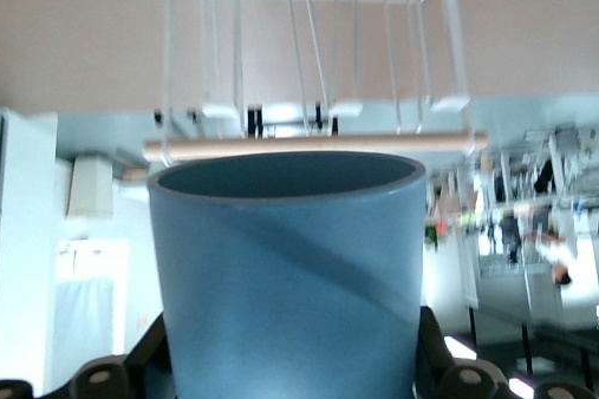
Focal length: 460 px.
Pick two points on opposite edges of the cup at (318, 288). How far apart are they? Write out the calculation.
Real span ≈ 6.5 cm
Endpoints: (161, 288), (421, 288)
Apparent span = 421 - 161 = 260 px
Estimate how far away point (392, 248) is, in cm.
10.5
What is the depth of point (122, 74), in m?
0.601
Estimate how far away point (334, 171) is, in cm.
16.1
